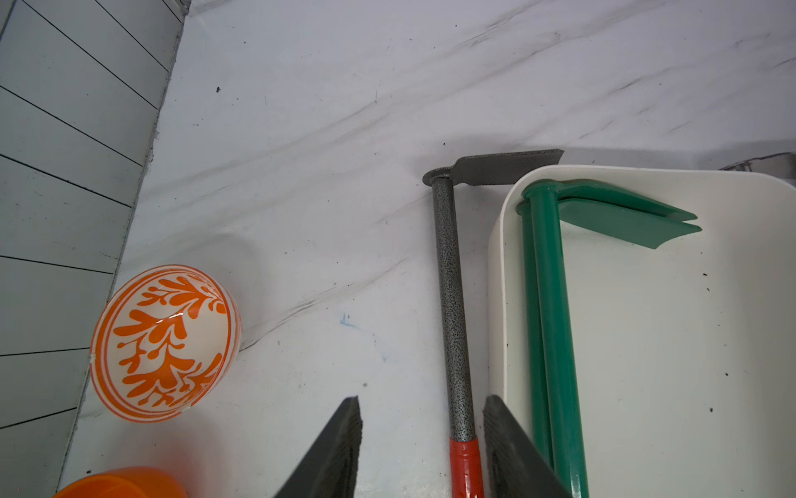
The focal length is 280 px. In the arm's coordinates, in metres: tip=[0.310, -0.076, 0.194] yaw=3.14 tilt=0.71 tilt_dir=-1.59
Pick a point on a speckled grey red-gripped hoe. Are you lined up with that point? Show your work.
Speckled grey red-gripped hoe: at (450, 301)
Spot straight below the gripper: (405, 353)
Error right in the picture ≈ 0.041 m
Error up in the picture ≈ 0.045 m
Picture right, in the arm's axes = (cos(yaw), sin(yaw)) = (cos(3.14), sin(3.14)) = (-1.000, 0.002)
Picture up, in the arm's axes = (-sin(yaw), cos(yaw)) = (-0.002, -1.000)
Move = error right * picture right + error up * picture up = 0.041 * (-1.000, 0.002) + 0.045 * (-0.002, -1.000) = (-0.041, -0.045) m
Goal = tip + move = (0.310, -0.076) + (-0.041, -0.045) = (0.269, -0.121) m
Length of the move = sqrt((-0.041)^2 + (-0.045)^2) = 0.061 m
Lined up (within 0.02 m)? 0.061 >= 0.02, so no
